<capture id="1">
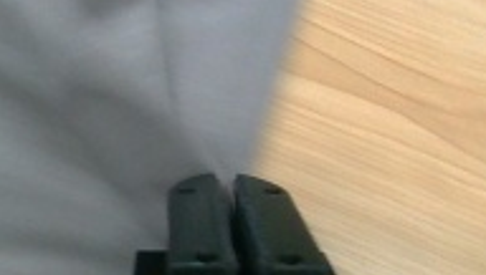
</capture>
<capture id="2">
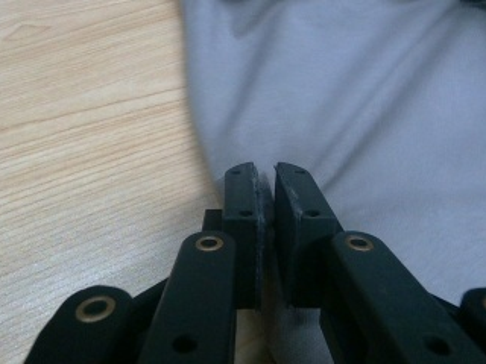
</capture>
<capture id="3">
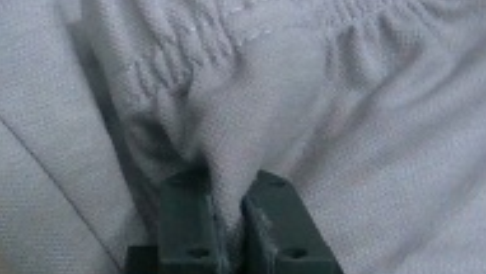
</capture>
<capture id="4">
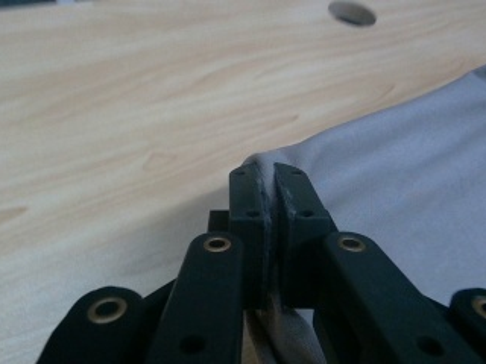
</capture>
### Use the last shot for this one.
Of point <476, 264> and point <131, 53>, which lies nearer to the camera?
Closer: point <476, 264>

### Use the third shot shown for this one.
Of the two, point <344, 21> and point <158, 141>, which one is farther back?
Point <344, 21> is further away.

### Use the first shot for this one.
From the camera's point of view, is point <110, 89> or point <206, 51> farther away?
The more distant is point <206, 51>.

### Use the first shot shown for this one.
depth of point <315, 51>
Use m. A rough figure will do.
0.16 meters or so.

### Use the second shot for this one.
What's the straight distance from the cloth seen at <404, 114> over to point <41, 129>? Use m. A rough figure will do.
About 0.14 meters.

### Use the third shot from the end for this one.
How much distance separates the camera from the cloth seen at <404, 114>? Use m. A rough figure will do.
Close to 0.13 meters.

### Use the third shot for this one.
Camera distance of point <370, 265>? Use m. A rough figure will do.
Around 0.10 meters.

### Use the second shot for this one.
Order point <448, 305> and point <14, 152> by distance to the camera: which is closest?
The closer one is point <448, 305>.

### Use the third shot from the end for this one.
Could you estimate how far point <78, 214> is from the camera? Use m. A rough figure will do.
0.11 meters or so.

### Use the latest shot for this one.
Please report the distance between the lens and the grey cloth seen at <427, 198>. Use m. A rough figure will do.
It's 0.19 meters away.

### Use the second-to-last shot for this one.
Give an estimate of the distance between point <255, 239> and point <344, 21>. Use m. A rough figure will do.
Just about 0.06 meters.

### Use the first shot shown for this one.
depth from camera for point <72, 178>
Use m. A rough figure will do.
0.10 meters.

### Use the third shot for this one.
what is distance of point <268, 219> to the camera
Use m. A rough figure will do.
It's roughly 0.09 meters from the lens.

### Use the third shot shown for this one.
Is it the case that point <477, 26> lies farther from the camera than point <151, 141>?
Yep

